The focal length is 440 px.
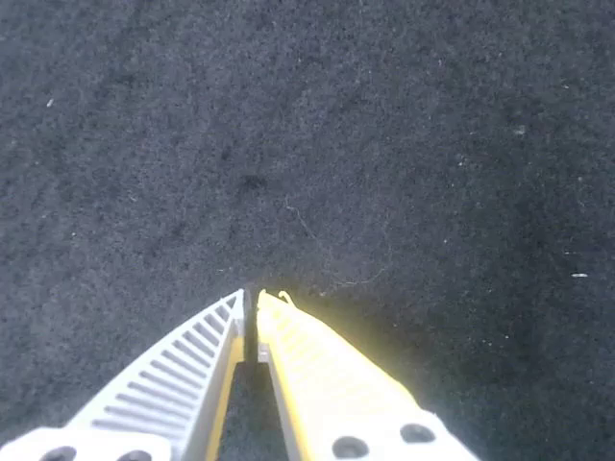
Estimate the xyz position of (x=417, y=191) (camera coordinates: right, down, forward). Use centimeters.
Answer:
(4.0, -1.1, 14.4)

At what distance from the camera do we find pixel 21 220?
0.142 metres

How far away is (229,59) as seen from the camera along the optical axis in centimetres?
14.6

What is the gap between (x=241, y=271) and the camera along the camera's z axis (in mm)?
142

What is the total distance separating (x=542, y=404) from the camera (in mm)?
139

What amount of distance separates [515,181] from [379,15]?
0.235 ft

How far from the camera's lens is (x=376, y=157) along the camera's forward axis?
0.144 meters

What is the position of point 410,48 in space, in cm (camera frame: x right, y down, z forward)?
(3.8, -5.9, 14.7)

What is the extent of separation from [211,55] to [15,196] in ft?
0.260

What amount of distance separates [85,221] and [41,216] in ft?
0.046

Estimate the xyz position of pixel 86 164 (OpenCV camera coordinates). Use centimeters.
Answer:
(-6.9, -1.9, 14.4)

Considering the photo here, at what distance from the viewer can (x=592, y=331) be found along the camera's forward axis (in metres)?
0.141

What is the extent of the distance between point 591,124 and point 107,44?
16.4 cm

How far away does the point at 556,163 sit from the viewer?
145 mm

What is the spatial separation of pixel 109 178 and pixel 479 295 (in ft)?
0.414

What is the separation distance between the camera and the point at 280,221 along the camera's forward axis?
143mm

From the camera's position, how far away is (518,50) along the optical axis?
147mm
